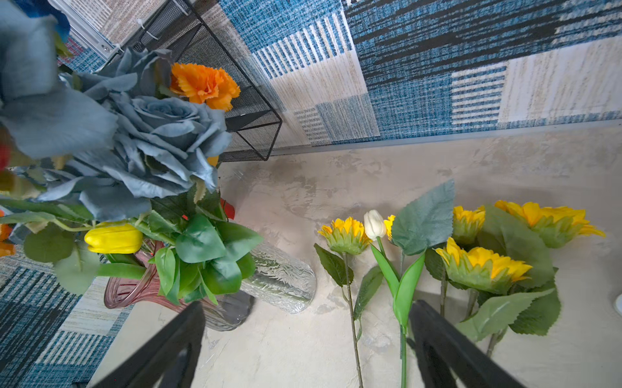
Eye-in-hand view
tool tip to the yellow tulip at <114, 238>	224 mm
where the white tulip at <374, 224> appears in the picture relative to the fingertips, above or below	Above
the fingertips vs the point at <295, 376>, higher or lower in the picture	Higher
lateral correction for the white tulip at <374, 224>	Right
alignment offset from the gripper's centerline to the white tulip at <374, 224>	Right: 103 mm / down: 107 mm
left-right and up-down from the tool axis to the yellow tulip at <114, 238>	Left: 191 mm / down: 46 mm
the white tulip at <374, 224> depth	342 mm
